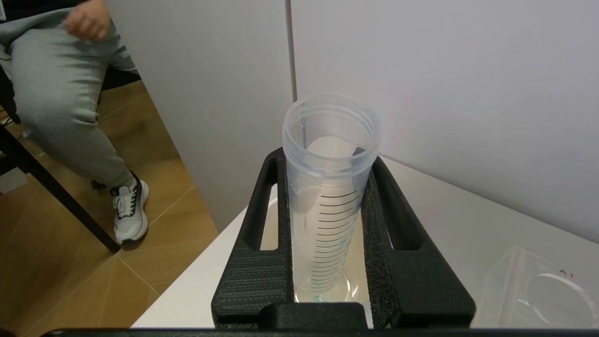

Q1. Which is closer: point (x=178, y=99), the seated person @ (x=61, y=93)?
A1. point (x=178, y=99)

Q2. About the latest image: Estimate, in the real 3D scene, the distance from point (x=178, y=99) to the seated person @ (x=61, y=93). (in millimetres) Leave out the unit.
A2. 533

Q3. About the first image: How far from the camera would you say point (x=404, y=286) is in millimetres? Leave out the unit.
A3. 68

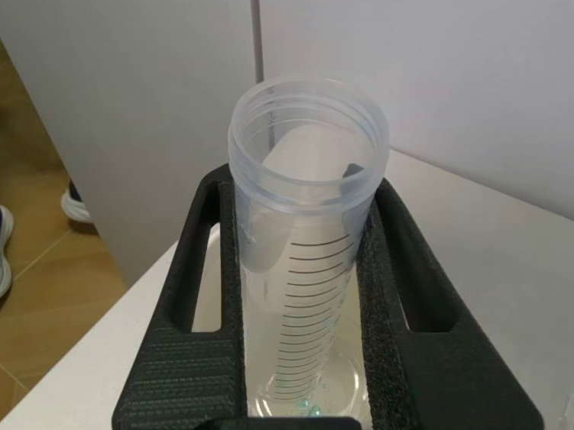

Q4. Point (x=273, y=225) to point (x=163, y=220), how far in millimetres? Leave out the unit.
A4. 589

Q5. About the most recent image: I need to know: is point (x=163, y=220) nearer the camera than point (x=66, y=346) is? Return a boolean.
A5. True

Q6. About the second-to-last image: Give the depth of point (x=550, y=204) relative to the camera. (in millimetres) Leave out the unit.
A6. 261

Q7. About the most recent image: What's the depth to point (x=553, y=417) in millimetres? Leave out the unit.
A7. 229

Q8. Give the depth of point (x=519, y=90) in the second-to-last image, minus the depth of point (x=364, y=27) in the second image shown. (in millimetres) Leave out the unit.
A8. -62

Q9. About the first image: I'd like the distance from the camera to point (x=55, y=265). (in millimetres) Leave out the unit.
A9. 1112

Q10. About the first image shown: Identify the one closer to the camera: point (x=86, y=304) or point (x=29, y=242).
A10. point (x=86, y=304)

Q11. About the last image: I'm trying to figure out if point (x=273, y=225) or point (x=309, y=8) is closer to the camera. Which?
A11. point (x=273, y=225)

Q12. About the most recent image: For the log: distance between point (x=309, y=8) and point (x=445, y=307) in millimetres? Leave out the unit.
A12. 251

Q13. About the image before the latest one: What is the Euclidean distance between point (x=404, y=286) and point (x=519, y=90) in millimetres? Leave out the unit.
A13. 223

